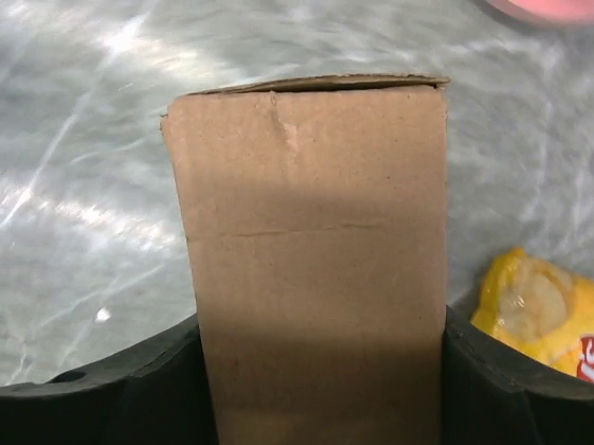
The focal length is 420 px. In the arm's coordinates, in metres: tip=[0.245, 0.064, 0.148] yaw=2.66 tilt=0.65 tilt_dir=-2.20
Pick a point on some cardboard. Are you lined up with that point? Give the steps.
Cardboard: pixel (311, 180)
Where the gripper would land, going straight down: (331, 303)
Error right in the picture ~ -0.008 m
Error up in the picture ~ 0.047 m
Picture right, in the arm's axes = (cos(yaw), sin(yaw)) = (cos(2.66), sin(2.66)) = (-0.886, 0.463)
Picture up, in the arm's axes = (-sin(yaw), cos(yaw)) = (-0.463, -0.886)
Move = error right * picture right + error up * picture up = -0.008 * (-0.886, 0.463) + 0.047 * (-0.463, -0.886) = (-0.015, -0.045) m
Goal = tip + move = (0.245, 0.064) + (-0.015, -0.045) = (0.230, 0.019) m
Length of the move = sqrt((-0.015)**2 + (-0.045)**2) = 0.047 m
Lined up (within 0.02 m)? 0.047 >= 0.02, so no
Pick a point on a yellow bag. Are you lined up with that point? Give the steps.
Yellow bag: pixel (573, 323)
Where the gripper would land, going straight down: (331, 303)
Error right in the picture ~ 0.177 m
Error up in the picture ~ -0.063 m
Picture right, in the arm's axes = (cos(yaw), sin(yaw)) = (cos(2.66), sin(2.66)) = (-0.886, 0.463)
Picture up, in the arm's axes = (-sin(yaw), cos(yaw)) = (-0.463, -0.886)
Move = error right * picture right + error up * picture up = 0.177 * (-0.886, 0.463) + (-0.063) * (-0.463, -0.886) = (-0.128, 0.138) m
Goal = tip + move = (0.245, 0.064) + (-0.128, 0.138) = (0.117, 0.202) m
Length of the move = sqrt((-0.128)**2 + 0.138**2) = 0.188 m
Lined up (within 0.02 m)? 0.188 >= 0.02, so no
